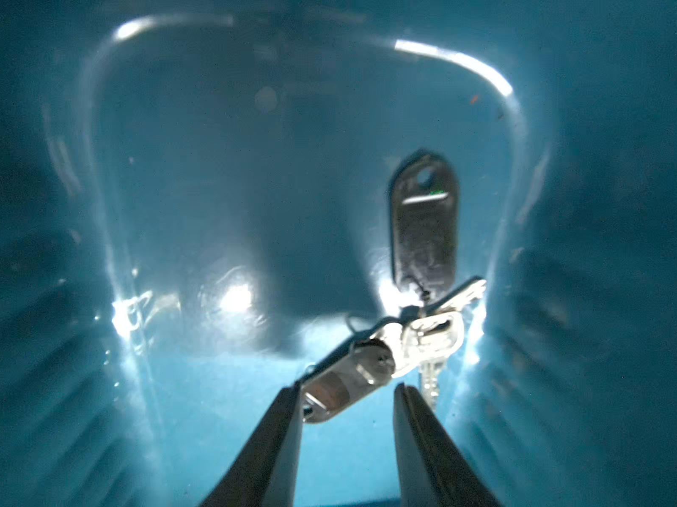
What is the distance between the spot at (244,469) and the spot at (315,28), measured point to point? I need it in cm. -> About 9.6 centimeters, straight-line.
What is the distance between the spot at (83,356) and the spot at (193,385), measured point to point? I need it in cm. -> About 3.5 centimeters, straight-line.
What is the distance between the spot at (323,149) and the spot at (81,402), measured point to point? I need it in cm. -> About 10.2 centimeters, straight-line.
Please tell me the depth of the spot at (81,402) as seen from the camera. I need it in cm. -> It's about 8.8 centimeters away.
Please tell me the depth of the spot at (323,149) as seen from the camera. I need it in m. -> Estimated at 0.081 meters.
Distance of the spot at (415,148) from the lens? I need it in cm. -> The depth is 8.4 centimeters.
